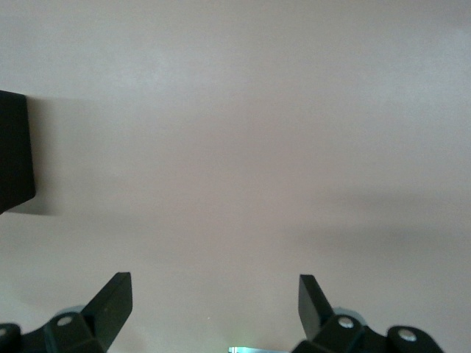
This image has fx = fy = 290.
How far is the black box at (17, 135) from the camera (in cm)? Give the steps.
True size ≈ 22.0 cm
Opposite edges: (17, 94), (17, 204)
Size in pixels = 204 - 94 = 110 px
Depth = focal length × true size / size in pixels = 290 × 22.0 / 110 = 58.0 cm
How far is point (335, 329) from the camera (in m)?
0.101
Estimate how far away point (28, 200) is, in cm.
59.9
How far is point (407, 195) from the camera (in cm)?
54.5
